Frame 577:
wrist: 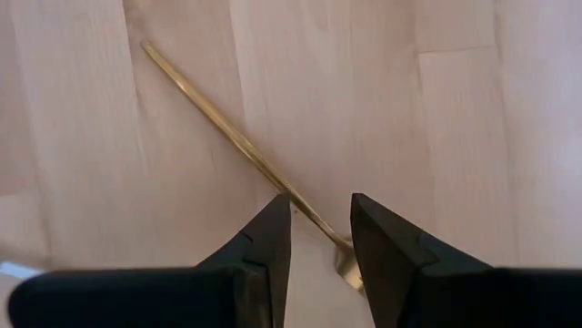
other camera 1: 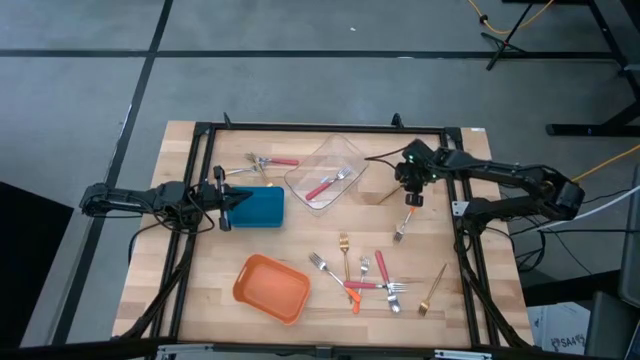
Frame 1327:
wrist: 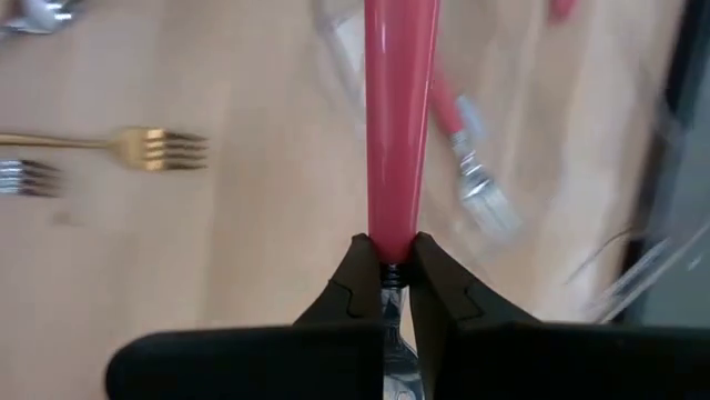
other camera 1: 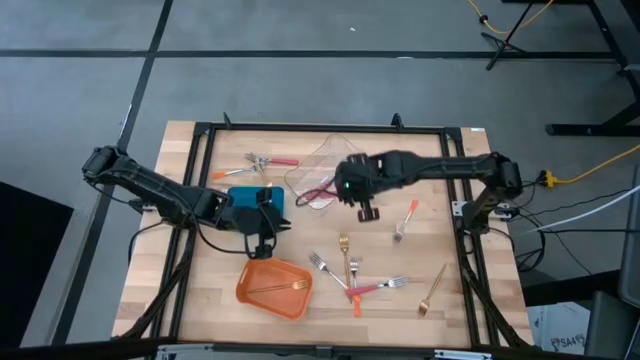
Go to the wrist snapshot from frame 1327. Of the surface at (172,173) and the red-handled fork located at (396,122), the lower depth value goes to the red-handled fork located at (396,122).
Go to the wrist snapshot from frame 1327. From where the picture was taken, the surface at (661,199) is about 34.1 centimetres away.
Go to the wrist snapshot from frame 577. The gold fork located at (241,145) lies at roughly 14.2 centimetres from the camera.
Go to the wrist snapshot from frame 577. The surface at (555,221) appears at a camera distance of 16.8 centimetres.
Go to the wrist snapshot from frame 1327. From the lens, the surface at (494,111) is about 29.6 centimetres away.
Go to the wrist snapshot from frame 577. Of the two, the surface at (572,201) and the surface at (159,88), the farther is the surface at (572,201).
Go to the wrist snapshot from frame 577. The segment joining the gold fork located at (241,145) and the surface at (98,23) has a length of 8.4 centimetres.
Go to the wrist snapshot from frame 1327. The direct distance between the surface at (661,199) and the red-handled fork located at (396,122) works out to 38.1 centimetres.
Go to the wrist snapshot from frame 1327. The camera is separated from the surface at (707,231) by 36.2 centimetres.
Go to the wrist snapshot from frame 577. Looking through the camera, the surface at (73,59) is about 13.1 centimetres away.
